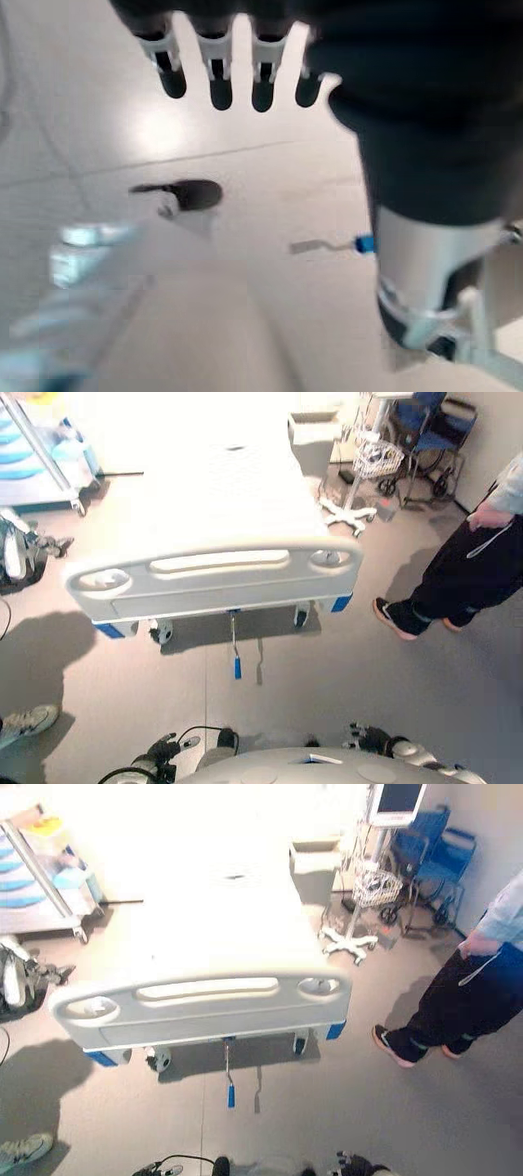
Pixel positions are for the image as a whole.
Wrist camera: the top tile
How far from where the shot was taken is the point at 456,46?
0.082 meters

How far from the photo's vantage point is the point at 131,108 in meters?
0.595

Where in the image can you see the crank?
(305, 246)

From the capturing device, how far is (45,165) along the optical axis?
0.557m

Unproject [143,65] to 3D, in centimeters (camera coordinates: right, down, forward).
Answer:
(-24.4, -27.0, 60.5)

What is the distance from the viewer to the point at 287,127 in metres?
0.681

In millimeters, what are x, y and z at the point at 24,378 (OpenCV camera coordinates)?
(-199, 154, 236)

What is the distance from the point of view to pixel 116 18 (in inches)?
23.31

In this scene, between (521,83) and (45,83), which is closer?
(521,83)

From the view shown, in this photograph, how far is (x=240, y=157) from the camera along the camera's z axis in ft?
2.132

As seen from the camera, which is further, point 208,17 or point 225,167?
point 225,167

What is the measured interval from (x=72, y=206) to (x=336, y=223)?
1.874ft

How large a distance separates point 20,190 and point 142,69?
334 mm

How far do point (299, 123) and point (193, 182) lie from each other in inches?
11.05

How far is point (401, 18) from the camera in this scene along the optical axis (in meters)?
0.084

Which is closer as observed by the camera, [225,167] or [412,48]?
[412,48]

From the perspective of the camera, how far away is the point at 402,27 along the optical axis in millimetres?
86

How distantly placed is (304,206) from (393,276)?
494 mm
